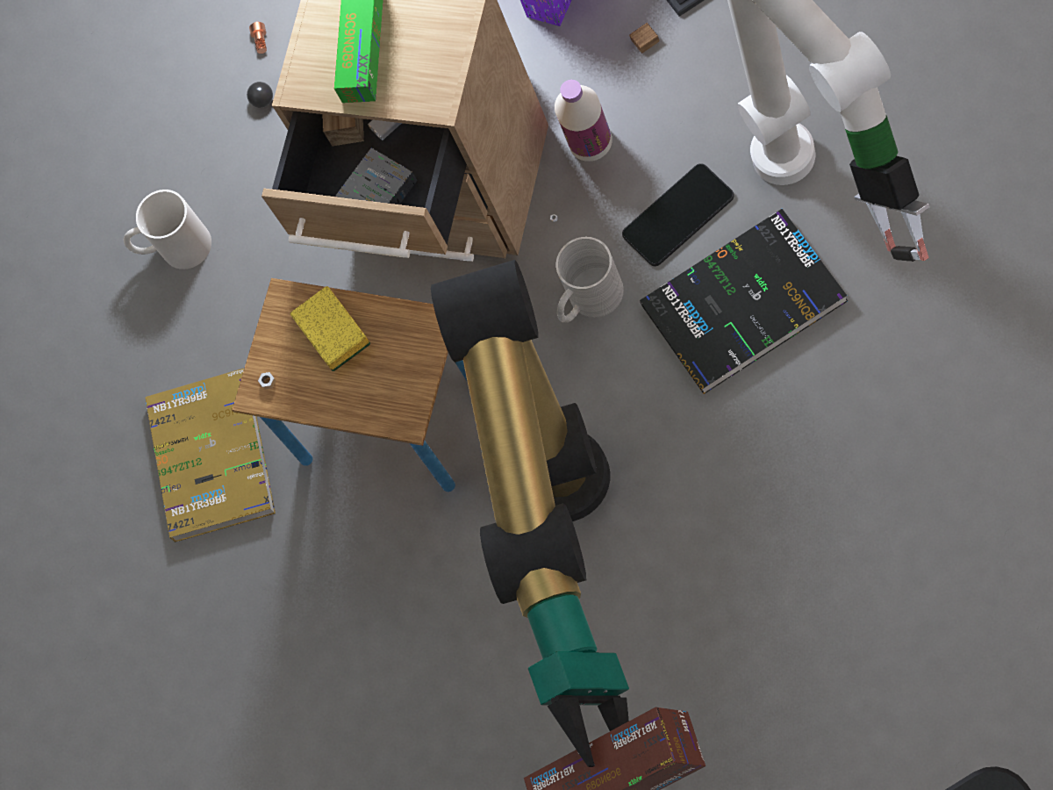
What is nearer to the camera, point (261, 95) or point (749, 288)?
point (749, 288)

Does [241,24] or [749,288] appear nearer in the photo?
[749,288]

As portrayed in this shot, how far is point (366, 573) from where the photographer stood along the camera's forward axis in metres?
3.294

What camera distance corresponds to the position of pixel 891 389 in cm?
323.7

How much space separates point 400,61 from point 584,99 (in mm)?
348

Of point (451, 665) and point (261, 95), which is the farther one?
point (261, 95)

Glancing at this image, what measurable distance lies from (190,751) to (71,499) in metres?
0.432

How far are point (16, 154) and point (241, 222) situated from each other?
40.2cm

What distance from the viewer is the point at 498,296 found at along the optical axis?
9.312 feet

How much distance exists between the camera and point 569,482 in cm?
320.0

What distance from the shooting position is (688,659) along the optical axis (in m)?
3.161

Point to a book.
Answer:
[208, 457]

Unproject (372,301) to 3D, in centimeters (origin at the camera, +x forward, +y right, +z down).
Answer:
(316.0, -20.8, -12.6)

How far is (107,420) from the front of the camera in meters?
3.457

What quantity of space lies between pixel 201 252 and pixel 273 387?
436 millimetres

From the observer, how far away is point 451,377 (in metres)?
3.373

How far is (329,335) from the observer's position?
3124mm

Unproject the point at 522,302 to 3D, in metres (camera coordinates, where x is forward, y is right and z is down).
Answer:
(2.836, -0.005, -0.112)
